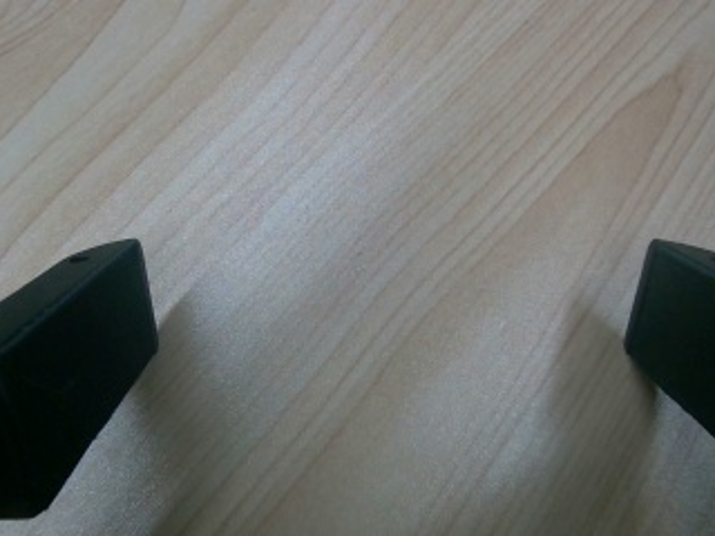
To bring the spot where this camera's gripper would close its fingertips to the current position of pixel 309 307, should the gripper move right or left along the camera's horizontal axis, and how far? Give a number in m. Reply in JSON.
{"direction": "left", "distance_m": 0.020}

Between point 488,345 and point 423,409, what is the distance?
0.060ft

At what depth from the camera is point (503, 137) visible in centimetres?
11.4

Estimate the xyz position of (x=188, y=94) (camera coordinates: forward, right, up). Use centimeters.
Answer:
(11.9, -4.1, 4.2)

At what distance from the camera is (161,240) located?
104 mm

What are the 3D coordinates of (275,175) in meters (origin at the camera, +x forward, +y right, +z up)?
(0.110, -0.018, 0.021)

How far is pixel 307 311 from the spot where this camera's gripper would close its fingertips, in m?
0.025

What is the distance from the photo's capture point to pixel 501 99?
11.9 centimetres

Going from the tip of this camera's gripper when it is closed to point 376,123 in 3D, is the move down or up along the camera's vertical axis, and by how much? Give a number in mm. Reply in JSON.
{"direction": "up", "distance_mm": 36}

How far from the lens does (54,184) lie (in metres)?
0.109

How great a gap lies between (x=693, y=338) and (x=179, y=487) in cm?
8.8

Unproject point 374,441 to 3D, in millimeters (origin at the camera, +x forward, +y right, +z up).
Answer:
(89, 3, -32)

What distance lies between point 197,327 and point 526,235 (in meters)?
0.071

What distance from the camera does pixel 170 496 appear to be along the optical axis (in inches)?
3.34

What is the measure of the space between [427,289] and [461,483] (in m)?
0.037

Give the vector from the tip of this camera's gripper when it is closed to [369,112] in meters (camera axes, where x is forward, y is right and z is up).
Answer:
(0.005, -0.007, 0.039)

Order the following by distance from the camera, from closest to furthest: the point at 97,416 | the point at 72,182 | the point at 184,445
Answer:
the point at 97,416 → the point at 184,445 → the point at 72,182

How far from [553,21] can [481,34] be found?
2.1 cm

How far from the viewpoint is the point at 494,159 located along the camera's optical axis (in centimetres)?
11.2

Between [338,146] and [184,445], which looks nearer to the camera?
[184,445]

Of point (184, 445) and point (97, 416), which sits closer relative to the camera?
point (97, 416)

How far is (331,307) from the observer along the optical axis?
9.8cm

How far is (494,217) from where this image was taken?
10.6cm

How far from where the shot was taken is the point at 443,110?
0.385 feet

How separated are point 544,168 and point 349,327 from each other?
0.058 m

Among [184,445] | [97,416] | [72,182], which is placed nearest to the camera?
[97,416]

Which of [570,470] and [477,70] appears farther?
[477,70]
